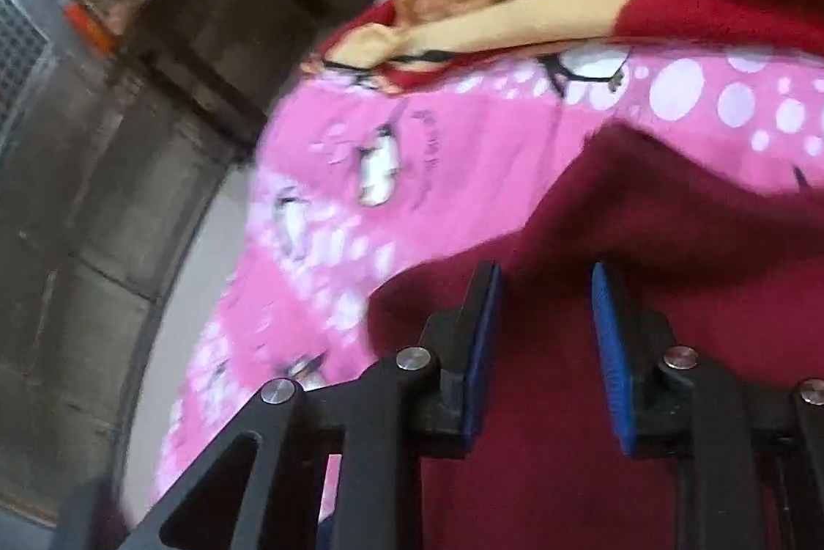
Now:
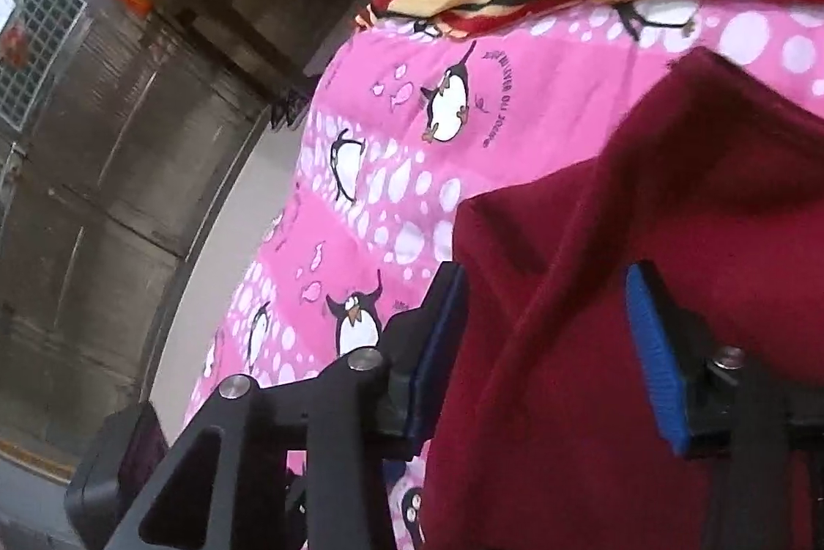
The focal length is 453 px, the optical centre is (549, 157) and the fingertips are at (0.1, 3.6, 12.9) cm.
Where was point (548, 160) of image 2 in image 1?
[473, 229]
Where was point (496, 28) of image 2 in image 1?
[426, 84]
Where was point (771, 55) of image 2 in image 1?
[705, 107]
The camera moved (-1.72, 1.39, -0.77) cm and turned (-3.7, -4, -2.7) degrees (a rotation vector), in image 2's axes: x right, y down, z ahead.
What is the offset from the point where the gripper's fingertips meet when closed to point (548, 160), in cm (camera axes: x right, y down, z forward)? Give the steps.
Match in image 1: (473, 229)
Lens distortion: small
Corrected for the turn = (473, 229) rotated by (3.7, 4, 2.7) degrees = (503, 196)
Shift in x = 503 - 548 = -45 px
Pixels from centre = 503 - 549 = -46 px
Depth = (focal length * move right - pixels from centre * move ahead) / shift = (453 * (-1.72) - (-46) * (-0.77)) / (-45) = (-779.16 - 35.42) / (-45) = -814.58 / (-45) = 18.1 cm
Right of the camera = (x - centre x) * depth / focal length = (548 - 549) * 18.1 / 453 = 0.0 cm
Down from the camera = (y - centre y) * depth / focal length = (160 - 157) * 18.1 / 453 = 0.1 cm
From the fingertips = (right, down, depth) - fingertips = (0.0, 0.1, 18.1) - (0.1, 3.6, 12.9) = (-0.1, -3.5, 5.2) cm
Between the fingers? no
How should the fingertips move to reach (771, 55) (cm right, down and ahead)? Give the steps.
Match in image 1: (705, 107)
Lens distortion: too large to triangulate
Estimated depth: about 14.9 cm
Right of the camera: about 8.1 cm
Down from the camera: about -3.8 cm
From the fingertips = (right, down, depth) - fingertips = (8.1, -3.8, 14.9) - (0.1, 3.6, 12.9) = (8.0, -7.4, 2.0) cm
Between the fingers? no
